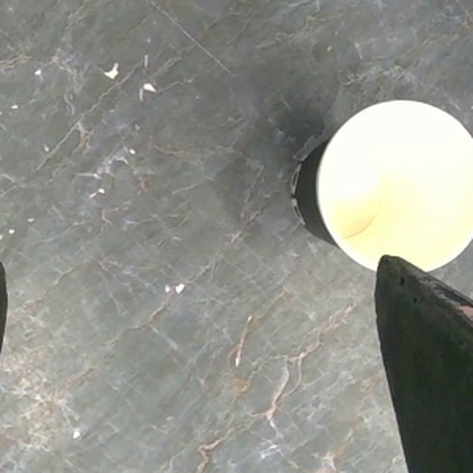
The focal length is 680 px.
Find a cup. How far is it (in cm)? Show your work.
Pixel: (392, 179)
Edge pixels: (342, 127), (454, 257)
Span in pixels = sqrt((454 - 342)**2 + (257 - 127)**2) = 172 px
Physical span ~ 8.7 cm
Distance from the camera = focal length * physical span / span in pixels = 680 * 8.7 / 172 = 34.4 cm
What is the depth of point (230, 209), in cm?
43.9
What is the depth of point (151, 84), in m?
0.44
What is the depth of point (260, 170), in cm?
44.3
